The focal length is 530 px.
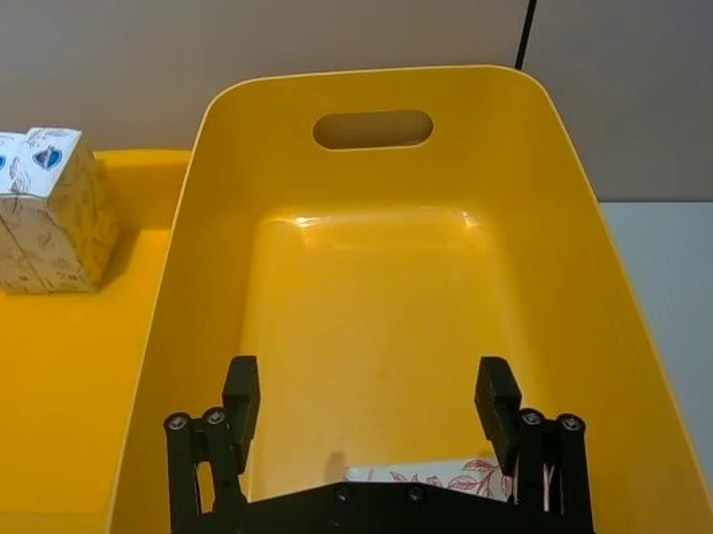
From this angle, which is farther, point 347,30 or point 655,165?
point 655,165

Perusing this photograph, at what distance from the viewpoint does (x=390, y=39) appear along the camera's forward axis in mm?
316

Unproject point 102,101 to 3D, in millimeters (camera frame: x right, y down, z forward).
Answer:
(-174, -114, 354)

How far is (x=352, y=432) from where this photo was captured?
313mm

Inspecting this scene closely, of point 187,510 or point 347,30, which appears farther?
point 347,30

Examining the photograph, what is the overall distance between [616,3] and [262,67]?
20.8cm

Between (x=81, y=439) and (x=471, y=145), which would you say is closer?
(x=81, y=439)

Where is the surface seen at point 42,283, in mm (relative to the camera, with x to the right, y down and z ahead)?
(-219, 12, 358)

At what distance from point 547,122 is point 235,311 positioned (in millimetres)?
223

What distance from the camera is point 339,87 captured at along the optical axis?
33.2 centimetres

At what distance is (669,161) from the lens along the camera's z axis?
0.38 meters

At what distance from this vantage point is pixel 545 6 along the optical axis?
11.72 inches

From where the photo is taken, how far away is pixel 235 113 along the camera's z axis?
0.33 metres

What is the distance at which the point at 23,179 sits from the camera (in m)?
0.30

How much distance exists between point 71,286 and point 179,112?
0.472ft

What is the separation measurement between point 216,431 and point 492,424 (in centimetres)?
7.9

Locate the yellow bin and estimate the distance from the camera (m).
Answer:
(549, 215), 0.306 m

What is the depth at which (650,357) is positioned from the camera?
0.21 meters
